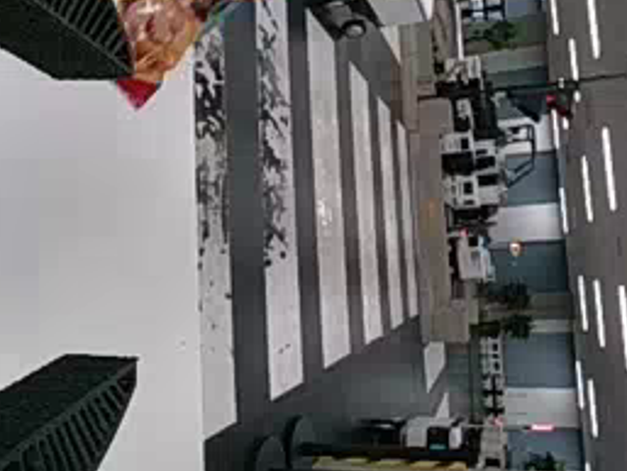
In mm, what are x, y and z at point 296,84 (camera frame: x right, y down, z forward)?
(-97, -883, 3059)

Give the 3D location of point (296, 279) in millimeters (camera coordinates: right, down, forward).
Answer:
(-89, 233, 2862)

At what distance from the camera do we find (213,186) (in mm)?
2122

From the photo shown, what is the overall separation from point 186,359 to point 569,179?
12.522 m

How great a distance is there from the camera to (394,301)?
5051 mm

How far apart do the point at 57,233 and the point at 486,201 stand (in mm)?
9511

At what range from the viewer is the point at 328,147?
3.501 m

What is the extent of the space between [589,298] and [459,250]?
3.865m

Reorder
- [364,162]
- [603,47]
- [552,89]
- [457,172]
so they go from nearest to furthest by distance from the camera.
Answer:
[364,162] → [552,89] → [603,47] → [457,172]

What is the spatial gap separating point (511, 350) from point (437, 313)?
7.633m

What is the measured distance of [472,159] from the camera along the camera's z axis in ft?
29.050

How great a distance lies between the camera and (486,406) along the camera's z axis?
1287.7 centimetres

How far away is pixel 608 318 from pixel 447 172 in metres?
3.626

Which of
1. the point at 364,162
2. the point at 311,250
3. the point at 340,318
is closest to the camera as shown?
the point at 311,250

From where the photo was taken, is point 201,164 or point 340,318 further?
point 340,318

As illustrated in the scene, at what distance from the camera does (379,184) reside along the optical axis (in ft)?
15.790

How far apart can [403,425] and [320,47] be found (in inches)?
110.57

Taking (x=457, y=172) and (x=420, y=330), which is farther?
(x=457, y=172)

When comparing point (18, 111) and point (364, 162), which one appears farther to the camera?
point (364, 162)

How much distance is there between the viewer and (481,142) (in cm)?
949.7

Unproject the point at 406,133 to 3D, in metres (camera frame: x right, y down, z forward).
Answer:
(1.143, -1.263, 6.444)

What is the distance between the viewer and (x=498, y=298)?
13041 mm

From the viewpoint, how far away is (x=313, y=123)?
10.792 feet
